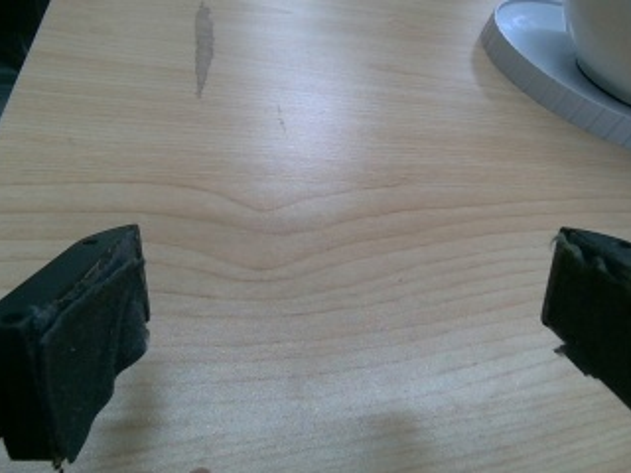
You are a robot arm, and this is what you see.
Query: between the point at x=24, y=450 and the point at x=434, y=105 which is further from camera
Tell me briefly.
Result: The point at x=434, y=105, I'd say.
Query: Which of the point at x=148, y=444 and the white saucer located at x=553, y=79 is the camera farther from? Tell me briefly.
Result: My answer is the white saucer located at x=553, y=79.
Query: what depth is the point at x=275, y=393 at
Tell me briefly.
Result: 10.9 cm or so.
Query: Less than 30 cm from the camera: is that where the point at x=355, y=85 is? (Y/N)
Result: Y.
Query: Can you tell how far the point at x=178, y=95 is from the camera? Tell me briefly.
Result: That's 17.9 cm.
